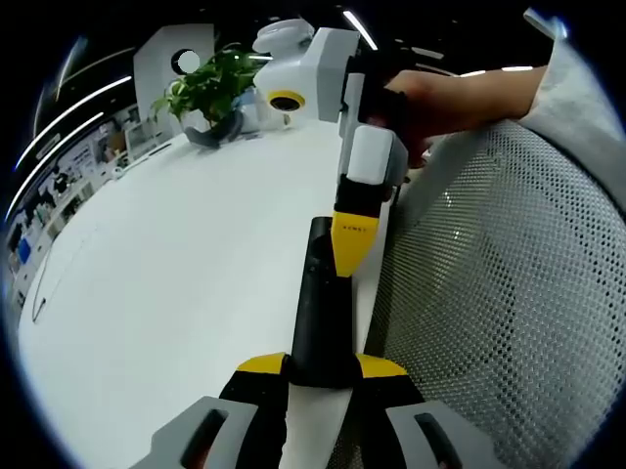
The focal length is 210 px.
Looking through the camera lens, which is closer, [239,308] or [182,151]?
[239,308]

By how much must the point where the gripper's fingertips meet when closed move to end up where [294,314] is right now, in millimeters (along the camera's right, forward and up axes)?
(-18, 20, 5)

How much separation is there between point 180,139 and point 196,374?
102.5 centimetres

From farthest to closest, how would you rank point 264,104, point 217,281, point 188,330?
1. point 264,104
2. point 217,281
3. point 188,330

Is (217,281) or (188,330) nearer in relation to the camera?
(188,330)

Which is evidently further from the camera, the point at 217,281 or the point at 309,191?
the point at 309,191

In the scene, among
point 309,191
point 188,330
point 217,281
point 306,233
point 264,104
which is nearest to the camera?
point 188,330

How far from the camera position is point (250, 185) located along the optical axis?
0.28 meters

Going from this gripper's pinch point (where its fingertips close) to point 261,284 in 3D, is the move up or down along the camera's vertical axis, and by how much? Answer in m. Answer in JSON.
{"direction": "up", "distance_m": 0.024}

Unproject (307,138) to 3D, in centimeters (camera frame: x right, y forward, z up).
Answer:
(-3.9, 44.9, 27.8)

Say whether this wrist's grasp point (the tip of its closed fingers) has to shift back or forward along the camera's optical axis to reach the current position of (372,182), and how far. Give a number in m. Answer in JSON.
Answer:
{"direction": "back", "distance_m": 0.025}

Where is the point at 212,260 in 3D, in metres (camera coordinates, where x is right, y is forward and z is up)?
(-0.108, 0.180, -0.008)

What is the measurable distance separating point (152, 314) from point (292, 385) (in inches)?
5.64

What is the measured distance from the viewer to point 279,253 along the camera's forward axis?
18.6cm

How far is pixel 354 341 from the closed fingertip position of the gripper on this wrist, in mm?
26

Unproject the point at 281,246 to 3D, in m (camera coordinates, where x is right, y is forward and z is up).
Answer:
(-0.040, 0.193, 0.005)

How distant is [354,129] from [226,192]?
0.789 feet

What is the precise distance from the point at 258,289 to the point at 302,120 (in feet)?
2.23

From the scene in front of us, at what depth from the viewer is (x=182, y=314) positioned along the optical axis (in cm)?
13.9

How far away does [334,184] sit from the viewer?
276 mm

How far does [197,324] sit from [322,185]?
227mm

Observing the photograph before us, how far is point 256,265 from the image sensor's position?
0.18 m

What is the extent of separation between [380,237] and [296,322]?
0.12 metres

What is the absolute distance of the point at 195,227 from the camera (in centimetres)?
21.8

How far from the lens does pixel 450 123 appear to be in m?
0.11

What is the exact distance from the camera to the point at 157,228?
0.722ft

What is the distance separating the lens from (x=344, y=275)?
5.52 inches
